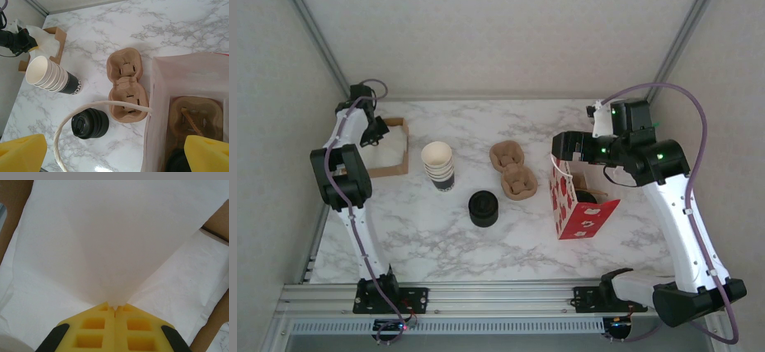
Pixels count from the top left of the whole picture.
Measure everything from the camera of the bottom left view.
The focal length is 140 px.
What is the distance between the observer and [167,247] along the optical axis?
0.108 m

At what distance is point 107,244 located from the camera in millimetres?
108

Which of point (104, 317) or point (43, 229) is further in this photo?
point (43, 229)

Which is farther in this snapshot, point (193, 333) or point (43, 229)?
point (193, 333)

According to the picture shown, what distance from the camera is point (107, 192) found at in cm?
10.1

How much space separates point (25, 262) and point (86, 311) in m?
0.076

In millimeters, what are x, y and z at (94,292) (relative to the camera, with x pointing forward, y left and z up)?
(113, 16, -21)

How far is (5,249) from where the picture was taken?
0.127 m

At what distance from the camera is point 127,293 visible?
11.1cm

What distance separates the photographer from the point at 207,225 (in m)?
0.112

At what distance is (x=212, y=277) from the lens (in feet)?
0.392

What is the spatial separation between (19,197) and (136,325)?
0.133m

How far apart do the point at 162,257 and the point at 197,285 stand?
4.4 centimetres

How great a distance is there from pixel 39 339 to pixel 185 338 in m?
0.133

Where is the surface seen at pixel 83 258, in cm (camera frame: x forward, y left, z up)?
(11.3, 2.5, 0.5)

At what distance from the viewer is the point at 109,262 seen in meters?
0.110

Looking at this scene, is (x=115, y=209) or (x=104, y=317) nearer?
(x=104, y=317)
